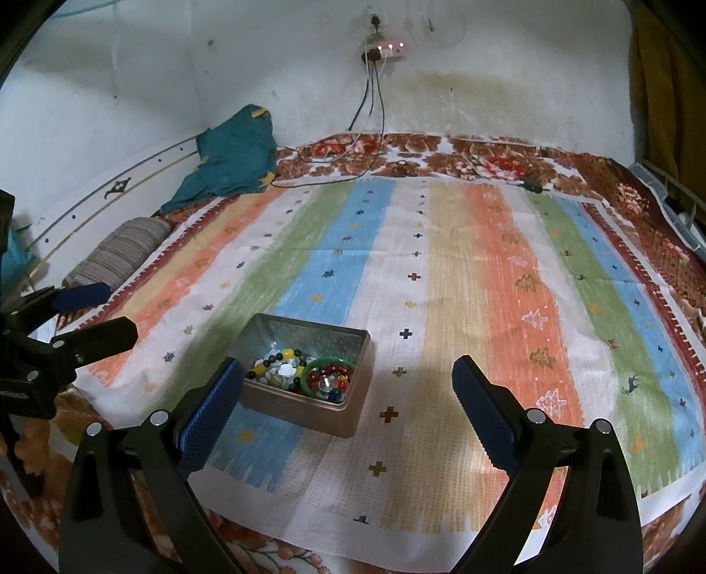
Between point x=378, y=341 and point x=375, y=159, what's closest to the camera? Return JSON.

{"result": "point x=378, y=341"}

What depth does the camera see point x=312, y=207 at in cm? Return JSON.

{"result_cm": 67}

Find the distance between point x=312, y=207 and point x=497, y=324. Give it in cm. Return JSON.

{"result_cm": 52}

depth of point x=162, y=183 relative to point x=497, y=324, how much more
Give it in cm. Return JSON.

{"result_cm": 59}

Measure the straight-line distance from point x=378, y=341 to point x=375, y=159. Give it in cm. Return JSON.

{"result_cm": 77}

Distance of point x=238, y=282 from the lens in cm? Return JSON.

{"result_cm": 46}

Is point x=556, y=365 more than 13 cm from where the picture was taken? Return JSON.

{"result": true}

